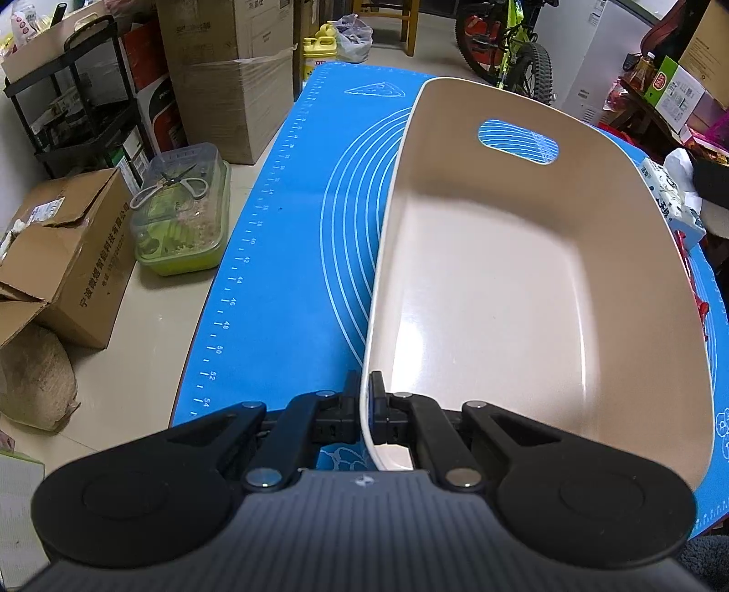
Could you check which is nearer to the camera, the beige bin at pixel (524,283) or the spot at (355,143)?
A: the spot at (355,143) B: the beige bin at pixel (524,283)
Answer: B
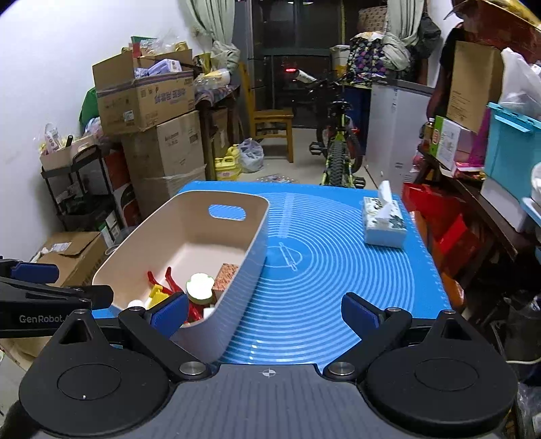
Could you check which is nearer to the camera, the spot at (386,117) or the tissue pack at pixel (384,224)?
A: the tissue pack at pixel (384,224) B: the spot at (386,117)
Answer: A
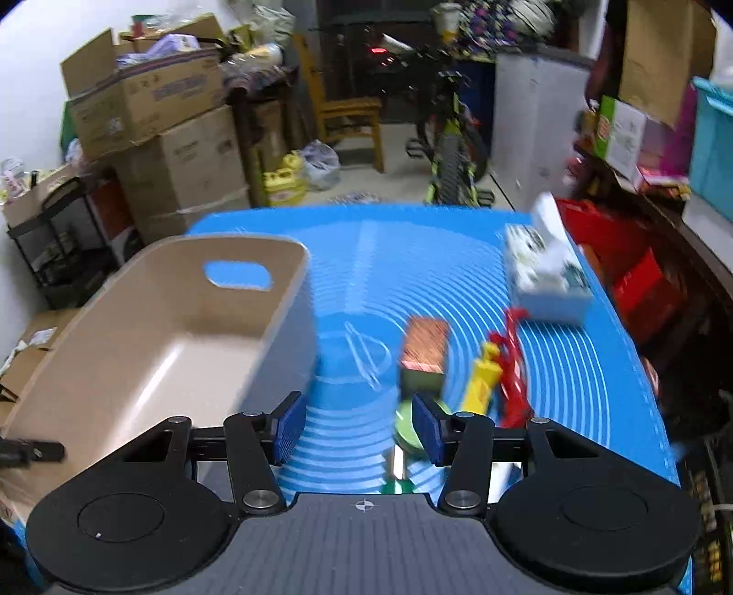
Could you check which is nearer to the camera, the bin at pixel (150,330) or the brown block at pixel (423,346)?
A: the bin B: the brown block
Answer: B
